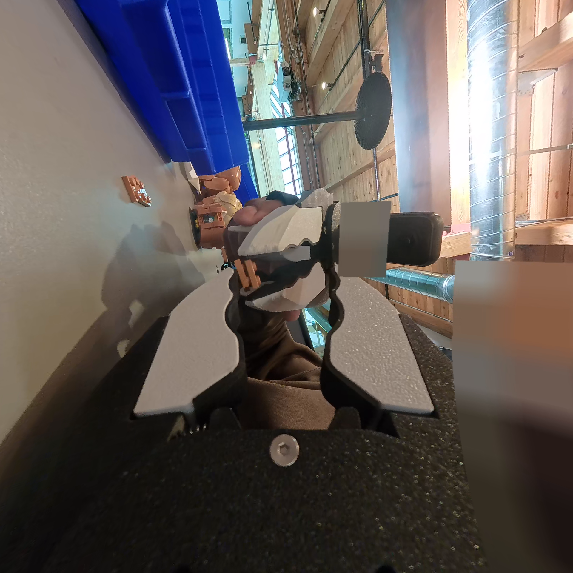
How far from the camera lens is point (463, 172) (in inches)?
80.82

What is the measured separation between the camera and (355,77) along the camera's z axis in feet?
12.330

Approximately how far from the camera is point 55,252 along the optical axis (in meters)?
0.085

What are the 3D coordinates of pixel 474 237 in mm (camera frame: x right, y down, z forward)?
(1417, -368, 1813)

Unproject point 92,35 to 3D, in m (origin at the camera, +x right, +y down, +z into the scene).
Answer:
(-0.124, -0.160, 0.153)

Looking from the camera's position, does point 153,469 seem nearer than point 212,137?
Yes

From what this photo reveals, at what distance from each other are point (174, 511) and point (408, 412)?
2.13 inches

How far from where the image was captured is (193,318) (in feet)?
0.294

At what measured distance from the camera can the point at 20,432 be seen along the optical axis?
61 mm

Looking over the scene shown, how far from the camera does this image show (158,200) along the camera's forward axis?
0.222 meters

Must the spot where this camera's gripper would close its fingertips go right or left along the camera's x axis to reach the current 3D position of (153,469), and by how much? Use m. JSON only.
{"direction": "left", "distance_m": 0.025}

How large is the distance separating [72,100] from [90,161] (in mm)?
29

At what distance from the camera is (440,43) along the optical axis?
2019 millimetres

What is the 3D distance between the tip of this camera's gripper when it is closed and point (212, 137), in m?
0.288

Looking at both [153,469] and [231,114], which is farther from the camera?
[231,114]

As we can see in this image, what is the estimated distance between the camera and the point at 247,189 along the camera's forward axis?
80.7cm

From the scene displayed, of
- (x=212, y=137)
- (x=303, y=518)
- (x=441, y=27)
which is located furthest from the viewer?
(x=441, y=27)

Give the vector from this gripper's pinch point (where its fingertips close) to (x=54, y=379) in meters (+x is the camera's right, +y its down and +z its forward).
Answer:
(-0.071, 0.038, -0.070)

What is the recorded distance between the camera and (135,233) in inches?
6.13

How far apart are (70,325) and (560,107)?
3.063m

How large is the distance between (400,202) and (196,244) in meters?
2.278

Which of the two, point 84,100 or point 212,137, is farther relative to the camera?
point 212,137

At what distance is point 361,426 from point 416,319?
4.092 m

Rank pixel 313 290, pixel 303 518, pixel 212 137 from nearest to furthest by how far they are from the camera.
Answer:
pixel 303 518, pixel 313 290, pixel 212 137

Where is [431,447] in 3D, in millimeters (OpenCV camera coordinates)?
(32, 36, 54)

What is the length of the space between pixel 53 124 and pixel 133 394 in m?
0.115

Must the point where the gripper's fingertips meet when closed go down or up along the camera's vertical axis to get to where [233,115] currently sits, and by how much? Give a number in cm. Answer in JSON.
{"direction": "up", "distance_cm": 23.2}
